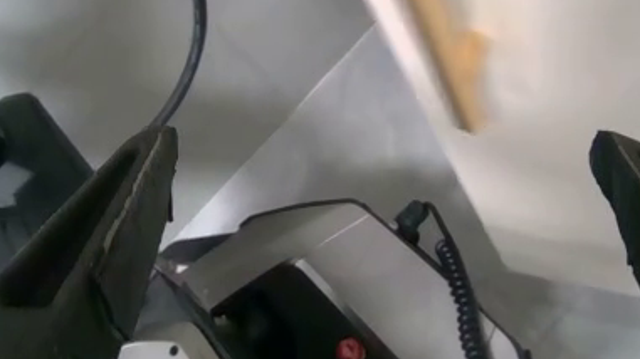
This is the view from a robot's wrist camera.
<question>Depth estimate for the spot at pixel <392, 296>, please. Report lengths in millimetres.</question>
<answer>790</answer>
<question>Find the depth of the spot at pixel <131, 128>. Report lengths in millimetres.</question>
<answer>992</answer>
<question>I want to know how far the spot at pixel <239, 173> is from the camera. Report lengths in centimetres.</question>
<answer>119.5</answer>
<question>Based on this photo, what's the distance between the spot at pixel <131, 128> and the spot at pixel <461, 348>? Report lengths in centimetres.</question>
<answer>66.6</answer>
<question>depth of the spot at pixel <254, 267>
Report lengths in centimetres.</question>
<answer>86.7</answer>
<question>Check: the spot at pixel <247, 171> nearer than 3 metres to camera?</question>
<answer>Yes</answer>
